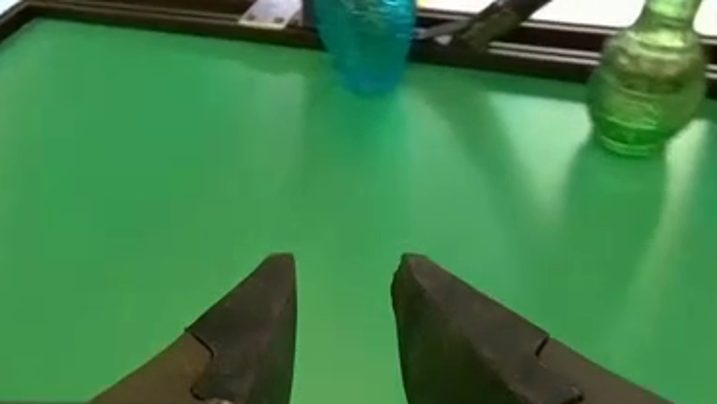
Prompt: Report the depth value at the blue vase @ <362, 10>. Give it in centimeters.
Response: 51.2 centimeters

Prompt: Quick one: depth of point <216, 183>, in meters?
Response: 0.480 meters

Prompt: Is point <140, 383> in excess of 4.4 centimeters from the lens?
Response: yep

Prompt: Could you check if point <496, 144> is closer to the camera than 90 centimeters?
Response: yep

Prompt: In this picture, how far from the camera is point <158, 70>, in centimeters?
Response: 60.8 centimeters

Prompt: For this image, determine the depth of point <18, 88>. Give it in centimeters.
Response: 59.4 centimeters

